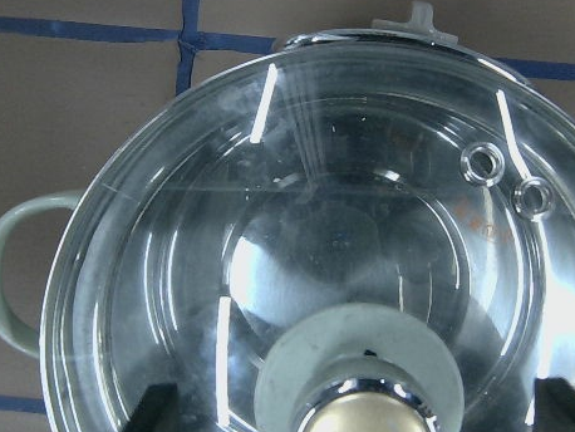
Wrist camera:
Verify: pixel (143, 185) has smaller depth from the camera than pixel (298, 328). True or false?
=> false
